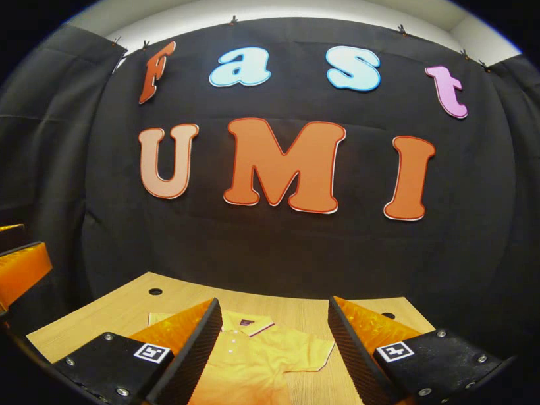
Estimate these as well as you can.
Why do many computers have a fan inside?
The fan moves air through the computer to keep its parts from overheating.
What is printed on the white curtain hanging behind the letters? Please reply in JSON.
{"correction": "The curtain behind the letters is black, not white, and no print is visible on the fabric itself."}
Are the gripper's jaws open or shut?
Open
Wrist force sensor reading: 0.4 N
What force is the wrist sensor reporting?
The wrist force sensor reports 0.4 N.
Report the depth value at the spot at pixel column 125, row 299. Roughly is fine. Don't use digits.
forty-eight centimetres
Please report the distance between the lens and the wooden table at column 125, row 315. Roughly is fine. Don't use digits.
forty centimetres
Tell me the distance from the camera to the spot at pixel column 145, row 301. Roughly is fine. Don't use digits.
fifty-one centimetres
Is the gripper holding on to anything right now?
No, nothing visible
